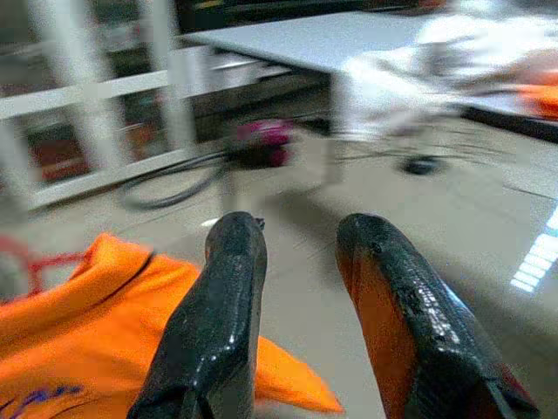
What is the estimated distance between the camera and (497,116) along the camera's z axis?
0.450m

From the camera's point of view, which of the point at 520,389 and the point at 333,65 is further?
the point at 333,65

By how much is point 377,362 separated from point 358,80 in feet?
1.832

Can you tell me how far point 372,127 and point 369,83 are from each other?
0.228 ft

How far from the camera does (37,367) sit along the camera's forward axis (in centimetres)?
26.5

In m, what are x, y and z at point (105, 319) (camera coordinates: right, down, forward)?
(-0.144, 0.097, 0.289)

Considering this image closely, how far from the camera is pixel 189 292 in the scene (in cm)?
6.7

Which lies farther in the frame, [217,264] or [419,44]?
[419,44]

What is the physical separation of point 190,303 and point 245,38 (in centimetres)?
94.1

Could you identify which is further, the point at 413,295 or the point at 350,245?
the point at 350,245

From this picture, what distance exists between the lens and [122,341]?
0.974 feet

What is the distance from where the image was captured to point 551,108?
40.7 cm

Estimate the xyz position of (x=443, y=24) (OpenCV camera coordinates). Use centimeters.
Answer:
(27.7, -29.7, 58.3)

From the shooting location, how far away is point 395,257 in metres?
0.072

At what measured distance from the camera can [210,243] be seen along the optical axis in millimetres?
83

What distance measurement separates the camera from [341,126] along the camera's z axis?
58.8 centimetres

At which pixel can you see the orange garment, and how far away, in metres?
[78,315], 0.278 metres

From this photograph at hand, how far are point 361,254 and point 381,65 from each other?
1.870 feet
